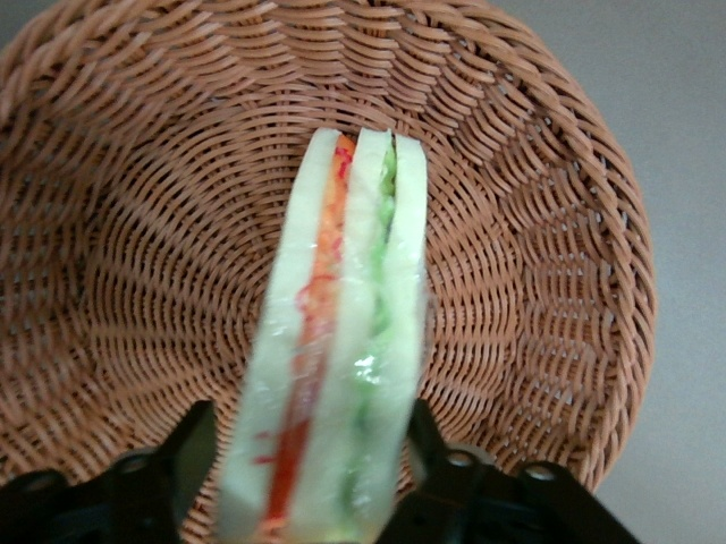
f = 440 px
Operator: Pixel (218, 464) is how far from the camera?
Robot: Roughly 22.0 centimetres
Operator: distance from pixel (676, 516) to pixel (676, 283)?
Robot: Roughly 14.9 centimetres
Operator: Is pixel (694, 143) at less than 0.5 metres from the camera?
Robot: Yes
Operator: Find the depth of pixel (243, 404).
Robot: Roughly 14.7 centimetres
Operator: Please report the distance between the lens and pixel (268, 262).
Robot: Roughly 20.9 centimetres
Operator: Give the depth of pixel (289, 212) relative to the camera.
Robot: Roughly 15.5 centimetres
